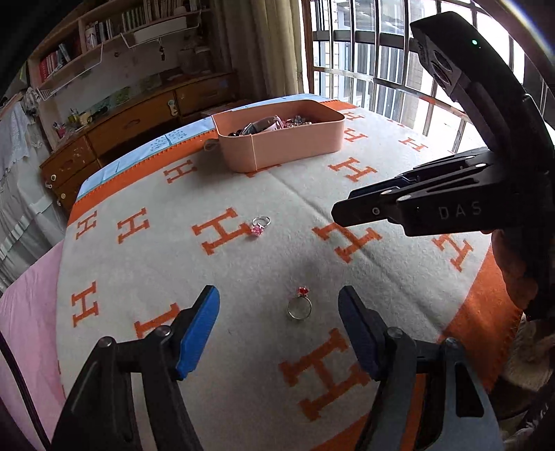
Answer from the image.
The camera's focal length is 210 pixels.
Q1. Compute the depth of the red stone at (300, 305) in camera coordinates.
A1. It's roughly 14.0 centimetres from the lens.

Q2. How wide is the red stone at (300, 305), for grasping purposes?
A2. About 1.6 centimetres across.

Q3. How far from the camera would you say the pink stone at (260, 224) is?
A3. Maybe 19.2 centimetres.

